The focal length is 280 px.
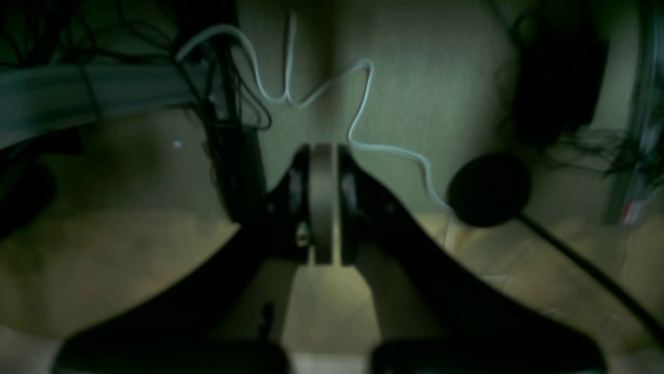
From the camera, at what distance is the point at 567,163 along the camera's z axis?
29.4cm

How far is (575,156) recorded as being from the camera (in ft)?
0.957

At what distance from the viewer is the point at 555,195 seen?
307mm

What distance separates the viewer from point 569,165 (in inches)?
11.62

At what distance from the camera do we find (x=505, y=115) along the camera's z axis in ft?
0.916

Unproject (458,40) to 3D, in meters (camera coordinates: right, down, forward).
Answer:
(0.113, -0.134, 0.256)

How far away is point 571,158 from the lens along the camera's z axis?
0.292 metres

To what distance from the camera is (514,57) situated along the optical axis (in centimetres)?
26.0

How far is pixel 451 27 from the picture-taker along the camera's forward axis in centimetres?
25.3

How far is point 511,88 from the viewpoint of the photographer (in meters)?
0.270
